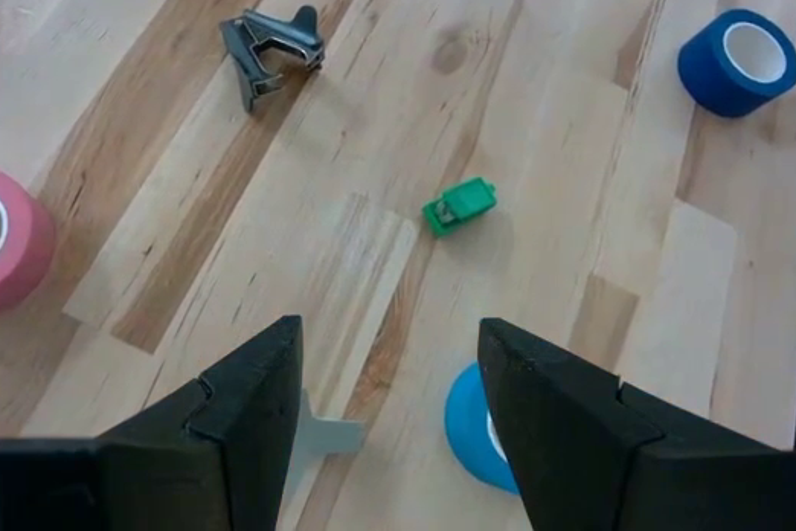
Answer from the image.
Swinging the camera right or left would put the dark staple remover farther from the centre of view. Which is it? right
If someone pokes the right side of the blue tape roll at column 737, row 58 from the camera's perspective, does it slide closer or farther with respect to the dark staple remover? closer
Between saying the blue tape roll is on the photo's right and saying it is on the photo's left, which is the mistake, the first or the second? the second
